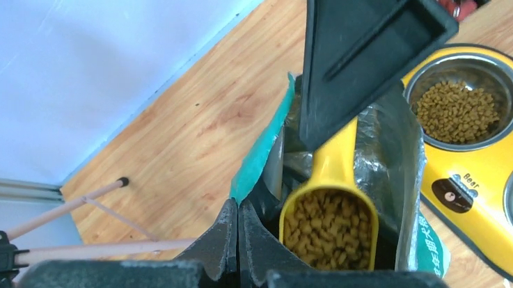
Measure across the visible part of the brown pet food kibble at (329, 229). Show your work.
True span: about 4.7 cm
Endpoints: (283, 229), (371, 229)
Apparent span = 371 - 283 = 88 px
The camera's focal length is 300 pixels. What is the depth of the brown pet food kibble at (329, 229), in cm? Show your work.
Depth = focal length * true span / apparent span = 300 * 4.7 / 88 = 16.0 cm
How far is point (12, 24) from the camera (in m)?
0.396
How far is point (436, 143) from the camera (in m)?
0.392
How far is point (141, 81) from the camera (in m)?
0.598
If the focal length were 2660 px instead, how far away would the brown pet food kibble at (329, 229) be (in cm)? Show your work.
Depth = focal length * true span / apparent span = 2660 * 4.7 / 88 = 142.1 cm
